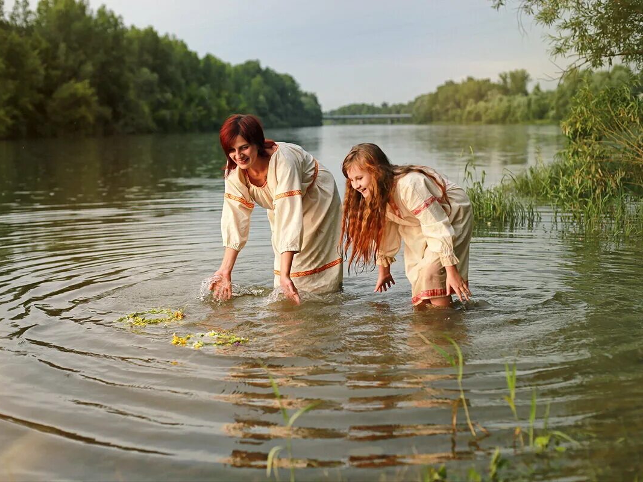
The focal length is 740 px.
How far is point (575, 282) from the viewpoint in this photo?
25.3 ft

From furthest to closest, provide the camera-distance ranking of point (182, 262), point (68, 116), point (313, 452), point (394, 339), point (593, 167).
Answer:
point (68, 116) → point (593, 167) → point (182, 262) → point (394, 339) → point (313, 452)

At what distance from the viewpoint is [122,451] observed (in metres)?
3.95

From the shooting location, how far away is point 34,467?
3.83 metres

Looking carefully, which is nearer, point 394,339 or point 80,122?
point 394,339

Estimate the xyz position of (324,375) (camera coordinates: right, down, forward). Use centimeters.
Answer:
(2, 92, 502)

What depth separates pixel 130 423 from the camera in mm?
4318

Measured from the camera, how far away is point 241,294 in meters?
7.77

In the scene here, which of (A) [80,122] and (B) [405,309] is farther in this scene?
(A) [80,122]

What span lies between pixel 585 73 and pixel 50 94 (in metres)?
61.0

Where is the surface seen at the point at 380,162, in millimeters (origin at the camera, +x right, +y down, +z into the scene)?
(475, -632, 5927)

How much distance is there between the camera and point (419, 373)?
16.4 feet

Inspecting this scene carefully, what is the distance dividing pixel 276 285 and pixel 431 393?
3.03 meters

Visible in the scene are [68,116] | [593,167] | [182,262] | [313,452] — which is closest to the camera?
[313,452]

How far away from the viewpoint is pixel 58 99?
63.6 m

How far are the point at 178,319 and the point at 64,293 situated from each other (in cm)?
176

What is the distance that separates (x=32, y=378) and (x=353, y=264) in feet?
16.5

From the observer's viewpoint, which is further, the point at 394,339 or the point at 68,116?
the point at 68,116

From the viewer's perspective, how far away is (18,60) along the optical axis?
6048 centimetres

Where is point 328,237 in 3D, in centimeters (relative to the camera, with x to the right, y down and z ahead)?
(6, -3, 715)

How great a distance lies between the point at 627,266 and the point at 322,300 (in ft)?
12.2

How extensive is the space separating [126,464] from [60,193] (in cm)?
1612

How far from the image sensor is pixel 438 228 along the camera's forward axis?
5959 millimetres
